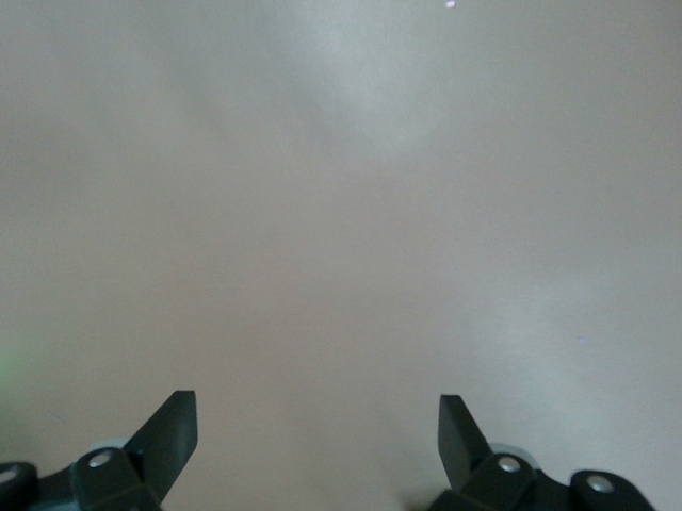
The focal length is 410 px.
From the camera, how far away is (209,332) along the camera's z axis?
49.0 centimetres

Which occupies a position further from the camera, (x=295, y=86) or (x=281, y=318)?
(x=281, y=318)

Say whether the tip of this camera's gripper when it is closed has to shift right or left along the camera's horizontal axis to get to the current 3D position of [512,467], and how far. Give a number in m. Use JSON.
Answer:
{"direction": "right", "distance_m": 0.052}

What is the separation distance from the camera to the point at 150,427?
0.12m

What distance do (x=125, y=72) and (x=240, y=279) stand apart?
0.26 metres

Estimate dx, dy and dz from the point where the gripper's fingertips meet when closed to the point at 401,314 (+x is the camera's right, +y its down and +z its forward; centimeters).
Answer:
(7.2, -0.3, 28.7)

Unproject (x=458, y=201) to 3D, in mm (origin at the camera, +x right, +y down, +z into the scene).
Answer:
(117, -60, 424)

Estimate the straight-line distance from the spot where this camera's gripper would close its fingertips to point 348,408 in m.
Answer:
0.33

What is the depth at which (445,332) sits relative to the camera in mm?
448

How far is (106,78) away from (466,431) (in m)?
0.52

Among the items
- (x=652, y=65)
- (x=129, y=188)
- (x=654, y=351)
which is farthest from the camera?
(x=129, y=188)

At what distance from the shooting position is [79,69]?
1.511 feet

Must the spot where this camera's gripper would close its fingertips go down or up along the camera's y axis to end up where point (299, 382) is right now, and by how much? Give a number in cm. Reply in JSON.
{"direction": "down", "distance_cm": 8.1}

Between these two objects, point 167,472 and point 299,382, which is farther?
point 299,382

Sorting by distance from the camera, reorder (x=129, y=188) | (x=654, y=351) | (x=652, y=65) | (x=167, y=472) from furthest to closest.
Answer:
(x=129, y=188) > (x=654, y=351) > (x=652, y=65) > (x=167, y=472)

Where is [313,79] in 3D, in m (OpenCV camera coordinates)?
(-0.032, -0.187, 0.425)

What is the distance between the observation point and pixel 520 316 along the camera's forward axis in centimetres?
43.3

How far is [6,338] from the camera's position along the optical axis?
53.5 cm

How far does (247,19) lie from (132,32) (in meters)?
0.13

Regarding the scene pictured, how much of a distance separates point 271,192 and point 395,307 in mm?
185

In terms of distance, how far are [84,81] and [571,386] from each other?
2.079 feet

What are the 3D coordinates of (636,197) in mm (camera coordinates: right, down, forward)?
(285, -61, 398)

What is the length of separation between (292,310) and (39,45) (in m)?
0.41

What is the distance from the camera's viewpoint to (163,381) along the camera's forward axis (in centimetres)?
51.0

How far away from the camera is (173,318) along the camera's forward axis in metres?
0.49

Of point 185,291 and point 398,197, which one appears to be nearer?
point 398,197

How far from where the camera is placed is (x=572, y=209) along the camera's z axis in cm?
40.9
